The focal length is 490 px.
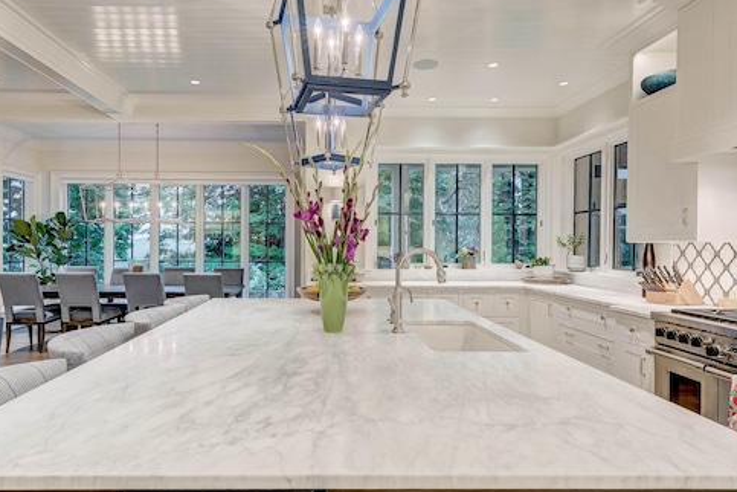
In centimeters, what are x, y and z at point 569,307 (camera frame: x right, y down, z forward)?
(167, 52, 422)

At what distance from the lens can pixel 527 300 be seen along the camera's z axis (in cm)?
503

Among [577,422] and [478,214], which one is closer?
[577,422]

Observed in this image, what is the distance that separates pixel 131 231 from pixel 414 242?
15.9 feet

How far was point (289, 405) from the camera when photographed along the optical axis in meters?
1.09

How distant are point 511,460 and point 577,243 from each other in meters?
4.82

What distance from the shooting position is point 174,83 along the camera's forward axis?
4727 millimetres

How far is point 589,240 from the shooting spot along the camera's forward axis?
16.8ft

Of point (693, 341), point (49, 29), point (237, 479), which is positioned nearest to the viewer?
point (237, 479)

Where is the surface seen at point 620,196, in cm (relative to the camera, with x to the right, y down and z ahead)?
(222, -44, 455)

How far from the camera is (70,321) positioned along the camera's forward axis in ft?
17.5

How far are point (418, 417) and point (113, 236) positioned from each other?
796 centimetres

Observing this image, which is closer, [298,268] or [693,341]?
[693,341]

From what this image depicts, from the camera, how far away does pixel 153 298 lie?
5.21 metres

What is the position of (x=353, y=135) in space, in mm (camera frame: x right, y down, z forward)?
(-182, -1216, 5428)

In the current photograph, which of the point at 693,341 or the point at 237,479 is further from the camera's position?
the point at 693,341

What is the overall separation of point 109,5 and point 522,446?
3.55 m

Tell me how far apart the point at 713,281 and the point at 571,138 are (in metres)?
2.39

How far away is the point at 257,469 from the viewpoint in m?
0.78

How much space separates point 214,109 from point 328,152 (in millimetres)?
3133

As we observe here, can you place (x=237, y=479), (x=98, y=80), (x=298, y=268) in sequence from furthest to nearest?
(x=298, y=268), (x=98, y=80), (x=237, y=479)

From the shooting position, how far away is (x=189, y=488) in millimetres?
771

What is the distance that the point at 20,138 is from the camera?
6.98m
